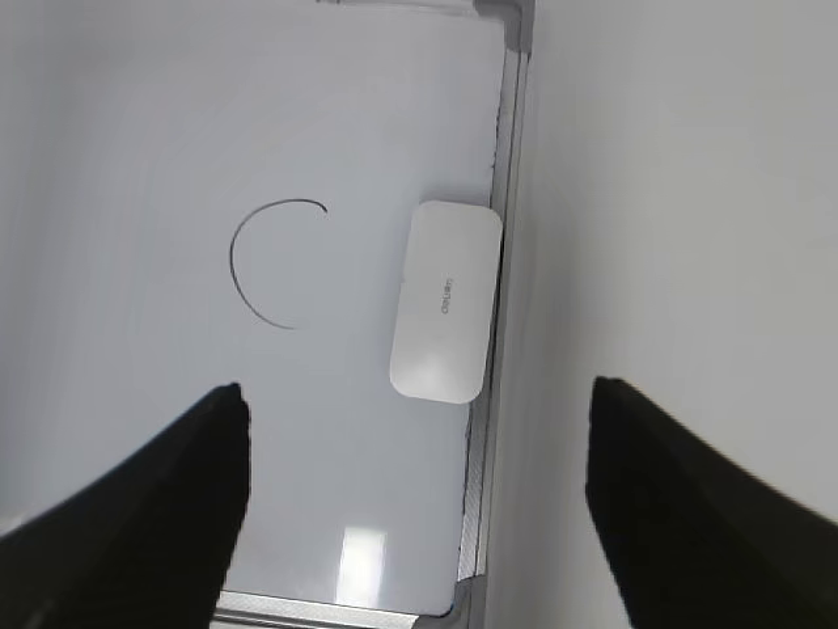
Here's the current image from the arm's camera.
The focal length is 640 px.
The gap between the jaw tips and the white eraser is about 30 centimetres.
